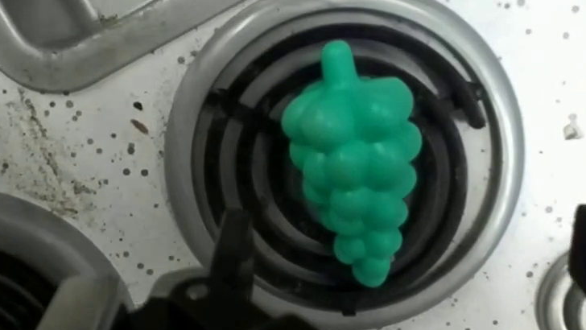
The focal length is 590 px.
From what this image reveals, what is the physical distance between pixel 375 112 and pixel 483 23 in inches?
3.06

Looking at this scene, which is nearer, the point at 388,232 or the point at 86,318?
the point at 86,318

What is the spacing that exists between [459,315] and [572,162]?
0.079 m

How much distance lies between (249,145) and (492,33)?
104 millimetres

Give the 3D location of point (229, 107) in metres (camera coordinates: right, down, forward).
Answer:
(-0.024, -0.022, 0.222)

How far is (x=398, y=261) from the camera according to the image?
22.3 cm

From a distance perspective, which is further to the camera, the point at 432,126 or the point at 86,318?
the point at 432,126

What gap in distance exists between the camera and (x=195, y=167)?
0.230 m

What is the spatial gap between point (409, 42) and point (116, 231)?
0.141 metres

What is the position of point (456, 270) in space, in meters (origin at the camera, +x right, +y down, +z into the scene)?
(0.064, 0.041, 0.230)

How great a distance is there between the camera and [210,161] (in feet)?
0.746

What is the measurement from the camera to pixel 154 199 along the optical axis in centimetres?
24.6

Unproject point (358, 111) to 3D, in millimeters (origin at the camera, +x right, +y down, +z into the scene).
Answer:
(20, -17, 181)

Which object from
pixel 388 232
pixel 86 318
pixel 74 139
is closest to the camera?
pixel 86 318

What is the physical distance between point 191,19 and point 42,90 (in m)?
0.065

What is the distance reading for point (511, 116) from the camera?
222 millimetres

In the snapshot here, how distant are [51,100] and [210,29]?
0.070 m

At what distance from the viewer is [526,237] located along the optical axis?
241 millimetres

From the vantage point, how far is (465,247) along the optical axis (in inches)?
9.09

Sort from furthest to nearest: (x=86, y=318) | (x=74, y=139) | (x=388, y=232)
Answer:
(x=74, y=139), (x=388, y=232), (x=86, y=318)

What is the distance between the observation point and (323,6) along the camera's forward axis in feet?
0.708

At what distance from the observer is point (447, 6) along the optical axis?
0.723 ft
